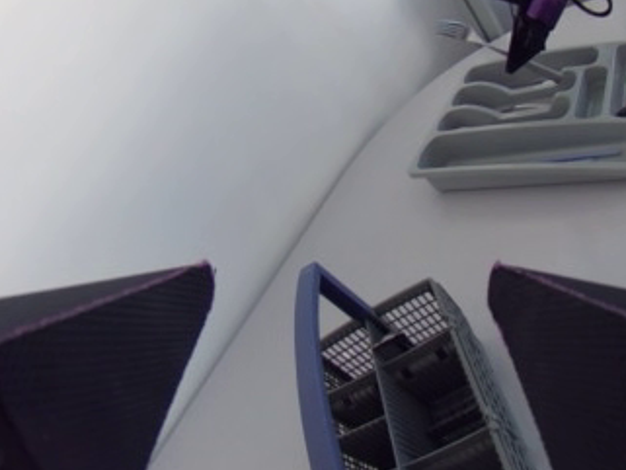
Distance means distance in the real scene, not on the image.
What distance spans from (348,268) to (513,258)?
275mm

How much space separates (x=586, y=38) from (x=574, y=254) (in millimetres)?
490

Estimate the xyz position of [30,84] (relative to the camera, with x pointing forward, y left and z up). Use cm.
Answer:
(55.5, 44.5, 21.3)

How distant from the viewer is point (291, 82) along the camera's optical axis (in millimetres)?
847

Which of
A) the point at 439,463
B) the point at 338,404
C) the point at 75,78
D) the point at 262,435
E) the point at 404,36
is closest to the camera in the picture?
the point at 439,463

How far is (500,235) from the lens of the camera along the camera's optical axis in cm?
52.2

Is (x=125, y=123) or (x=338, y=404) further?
(x=125, y=123)

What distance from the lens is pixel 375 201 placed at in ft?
2.499

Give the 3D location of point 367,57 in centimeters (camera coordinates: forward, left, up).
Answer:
(96.9, -12.5, 41.4)

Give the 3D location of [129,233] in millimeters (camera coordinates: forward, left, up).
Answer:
(668, 294, -3)

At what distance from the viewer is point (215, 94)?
0.751 metres

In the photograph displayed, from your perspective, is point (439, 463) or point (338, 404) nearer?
point (439, 463)

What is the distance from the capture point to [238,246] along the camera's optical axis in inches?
30.94

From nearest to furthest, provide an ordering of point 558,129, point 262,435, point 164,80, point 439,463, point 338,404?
point 439,463, point 338,404, point 558,129, point 262,435, point 164,80

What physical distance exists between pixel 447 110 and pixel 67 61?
63.3cm

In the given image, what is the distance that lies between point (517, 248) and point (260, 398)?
16.09 inches

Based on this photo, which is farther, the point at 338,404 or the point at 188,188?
the point at 188,188

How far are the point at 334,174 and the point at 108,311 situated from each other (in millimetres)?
861

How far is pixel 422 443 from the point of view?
1.105 ft

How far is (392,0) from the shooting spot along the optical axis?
1.020m

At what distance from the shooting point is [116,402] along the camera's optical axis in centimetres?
6.9

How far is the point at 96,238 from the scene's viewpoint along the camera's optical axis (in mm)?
635

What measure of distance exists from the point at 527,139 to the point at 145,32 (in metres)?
0.638
